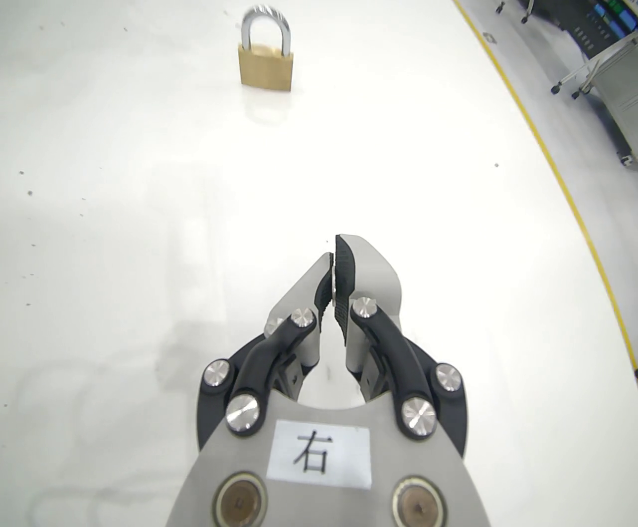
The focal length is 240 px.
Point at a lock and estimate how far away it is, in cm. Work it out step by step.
Position in the image: (265, 70)
Edges: (239, 45), (290, 50)
Size in the image = √((290 - 239)² + (50 - 45)²) = 51 px
Physical size ≈ 4.1 cm
Depth = focal length × physical size / size in the image = 240 × 4.1 / 51 = 19.3 cm
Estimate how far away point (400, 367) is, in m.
0.068
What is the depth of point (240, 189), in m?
0.180
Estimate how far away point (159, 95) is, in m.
0.191
